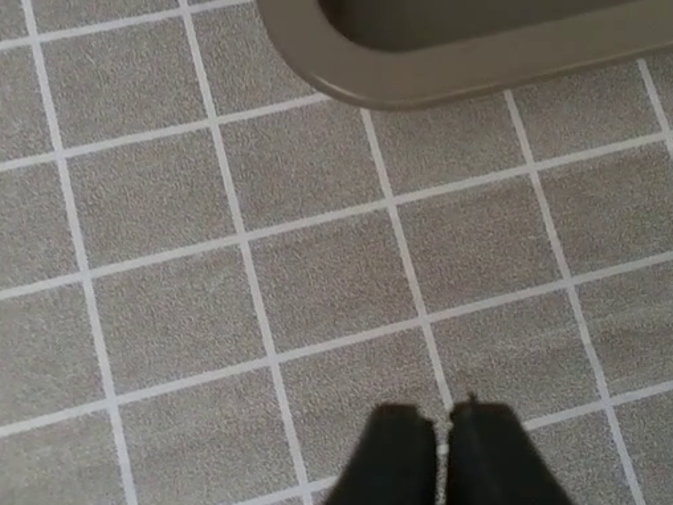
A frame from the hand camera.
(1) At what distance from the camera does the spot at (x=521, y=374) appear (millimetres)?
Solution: 366 millimetres.
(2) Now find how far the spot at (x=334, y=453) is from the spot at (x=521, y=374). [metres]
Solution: 0.06 metres.
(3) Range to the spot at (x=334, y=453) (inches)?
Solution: 14 inches.
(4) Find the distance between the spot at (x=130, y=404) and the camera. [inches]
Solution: 14 inches.
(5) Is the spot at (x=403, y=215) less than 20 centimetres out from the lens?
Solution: No.
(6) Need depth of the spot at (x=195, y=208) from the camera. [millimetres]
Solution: 374 millimetres.
